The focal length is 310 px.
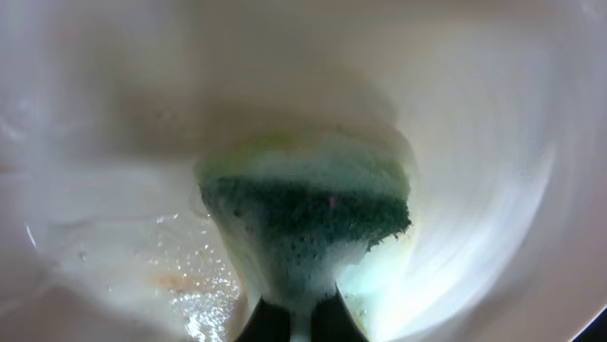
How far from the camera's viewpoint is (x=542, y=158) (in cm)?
9.6

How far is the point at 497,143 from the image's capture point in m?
0.094

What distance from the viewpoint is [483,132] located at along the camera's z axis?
0.092m

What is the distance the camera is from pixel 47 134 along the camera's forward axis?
7.3 centimetres

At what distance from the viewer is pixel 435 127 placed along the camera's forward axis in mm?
89

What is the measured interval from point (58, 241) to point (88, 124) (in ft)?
0.114

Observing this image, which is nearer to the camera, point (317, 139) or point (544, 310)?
point (317, 139)

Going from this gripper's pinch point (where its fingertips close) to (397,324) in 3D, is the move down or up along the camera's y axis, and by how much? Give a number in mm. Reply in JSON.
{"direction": "down", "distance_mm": 21}

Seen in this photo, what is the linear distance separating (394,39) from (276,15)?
0.030 meters

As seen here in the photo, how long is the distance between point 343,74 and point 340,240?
0.043 metres

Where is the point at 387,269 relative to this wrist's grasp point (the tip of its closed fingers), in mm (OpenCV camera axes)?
(28, -2, 6)

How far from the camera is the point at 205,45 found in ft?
0.235

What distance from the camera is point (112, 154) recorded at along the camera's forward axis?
0.077m

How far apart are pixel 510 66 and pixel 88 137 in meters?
0.113

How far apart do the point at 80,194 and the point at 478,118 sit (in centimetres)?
11.2

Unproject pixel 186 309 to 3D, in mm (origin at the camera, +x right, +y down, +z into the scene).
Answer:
(-38, 44, 98)

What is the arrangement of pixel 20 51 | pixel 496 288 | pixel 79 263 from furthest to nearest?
pixel 496 288
pixel 79 263
pixel 20 51

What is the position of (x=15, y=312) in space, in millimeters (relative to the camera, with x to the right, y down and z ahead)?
(-81, 39, 86)

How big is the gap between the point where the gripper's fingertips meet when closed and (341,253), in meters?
0.020

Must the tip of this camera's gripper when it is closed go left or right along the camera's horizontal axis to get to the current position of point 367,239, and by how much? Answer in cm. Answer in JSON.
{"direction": "right", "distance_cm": 1.9}

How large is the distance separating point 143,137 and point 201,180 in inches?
0.70

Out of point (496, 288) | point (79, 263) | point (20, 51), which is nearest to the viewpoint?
point (20, 51)

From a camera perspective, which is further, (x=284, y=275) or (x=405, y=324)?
(x=405, y=324)

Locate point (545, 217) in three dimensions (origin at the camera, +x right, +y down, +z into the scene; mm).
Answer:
(81, 15, 102)

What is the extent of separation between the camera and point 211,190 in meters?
0.082

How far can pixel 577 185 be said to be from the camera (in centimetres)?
9.8
